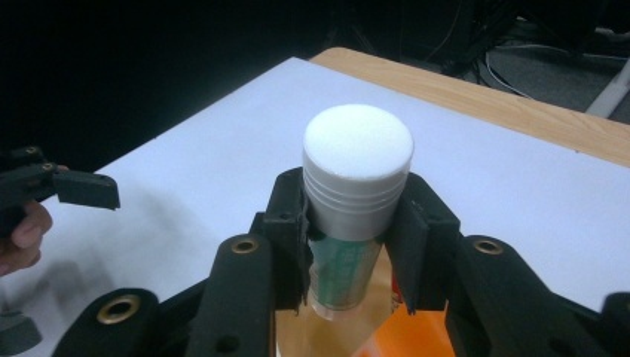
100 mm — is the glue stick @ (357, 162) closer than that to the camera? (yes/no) Yes.
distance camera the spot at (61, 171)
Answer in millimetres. 217 mm.
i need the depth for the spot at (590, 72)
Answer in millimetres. 1407 mm.
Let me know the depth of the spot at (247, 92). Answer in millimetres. 466 mm.
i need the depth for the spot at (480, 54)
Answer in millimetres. 1550 mm.
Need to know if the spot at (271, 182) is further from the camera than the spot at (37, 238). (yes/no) Yes.
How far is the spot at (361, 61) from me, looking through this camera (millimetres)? 521 mm.
